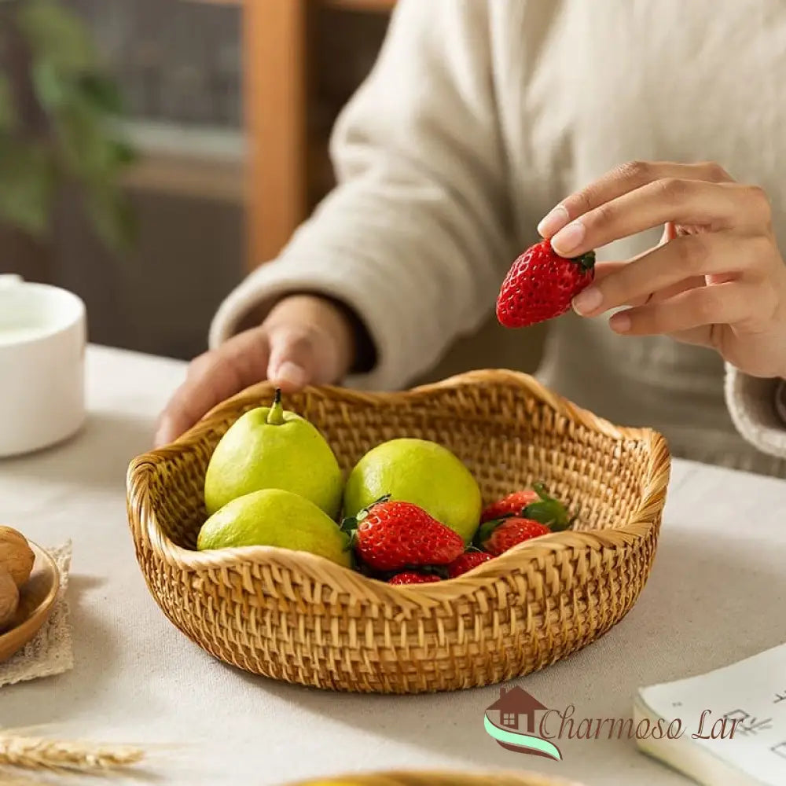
Where along the depth axis is the red strawberry at column 402, row 538, counting from the camera?
=> Roughly 84.1 centimetres.
Please determine how far apart the red strawberry at column 402, row 538 and the woven rattan basket at column 414, row 618 are.
=> roughly 5.2 centimetres
Camera distance of the green pear at column 275, row 527?
=> Approximately 84.2 centimetres.
